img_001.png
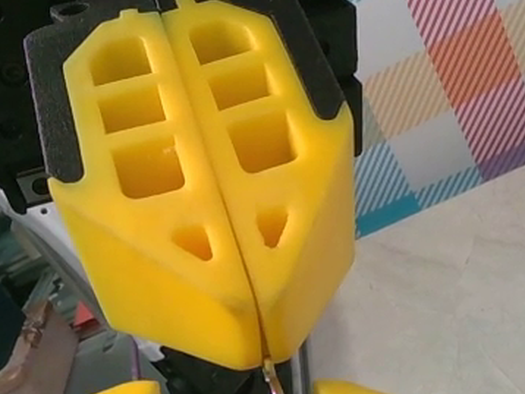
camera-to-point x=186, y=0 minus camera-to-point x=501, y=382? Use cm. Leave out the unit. -36.2
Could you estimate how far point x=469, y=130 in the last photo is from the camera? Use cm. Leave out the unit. 74.2
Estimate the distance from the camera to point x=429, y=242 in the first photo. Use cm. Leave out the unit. 66.0
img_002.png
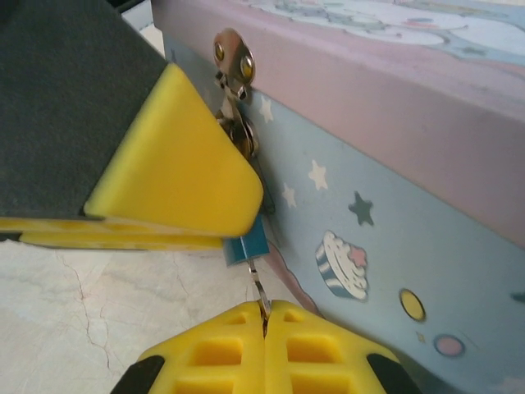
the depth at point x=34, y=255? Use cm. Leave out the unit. 23.1
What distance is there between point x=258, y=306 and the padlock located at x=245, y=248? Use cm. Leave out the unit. 1.6
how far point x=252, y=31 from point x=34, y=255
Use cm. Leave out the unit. 24.1
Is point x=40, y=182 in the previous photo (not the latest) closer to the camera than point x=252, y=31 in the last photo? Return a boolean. false
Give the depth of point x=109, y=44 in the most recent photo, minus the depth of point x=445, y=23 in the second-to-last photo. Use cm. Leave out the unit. -62.2
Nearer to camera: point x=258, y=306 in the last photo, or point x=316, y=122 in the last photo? point x=316, y=122 in the last photo
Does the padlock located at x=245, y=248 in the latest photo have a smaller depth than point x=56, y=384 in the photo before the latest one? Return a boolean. true
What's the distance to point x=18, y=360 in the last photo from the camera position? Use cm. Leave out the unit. 17.7
